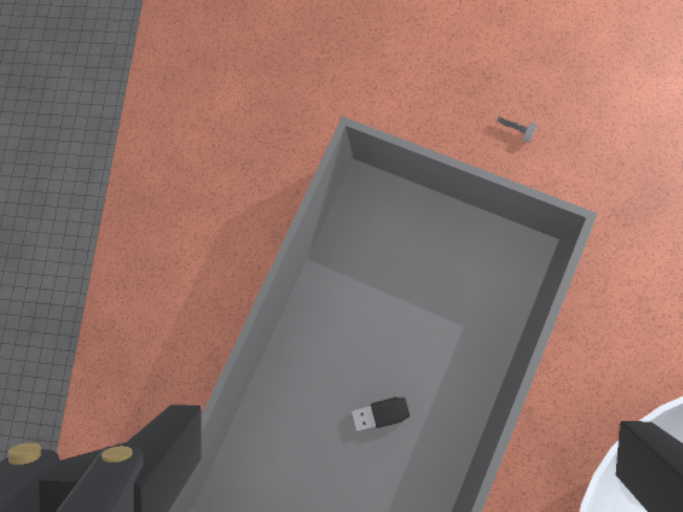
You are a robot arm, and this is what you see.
Distance of the bolt at x=520, y=128 from the lens?
360 millimetres
Please give distance of the bin at x=384, y=322 from the bolt at x=520, y=128.
151 millimetres
Work out how far the bin at x=384, y=322 is from the camera's viewpoint.
351 millimetres
I want the depth gap: how far behind the plug at x=382, y=414 is the spot at pixel x=125, y=24?
829 millimetres
I want to know how far the spot at pixel x=192, y=60 is from the camera.
403 millimetres
Which is further into the scene, the spot at pixel x=9, y=255 or the spot at pixel x=216, y=108?
the spot at pixel x=9, y=255
How far is the spot at pixel x=636, y=272 from me, looking through this camera?
343 millimetres
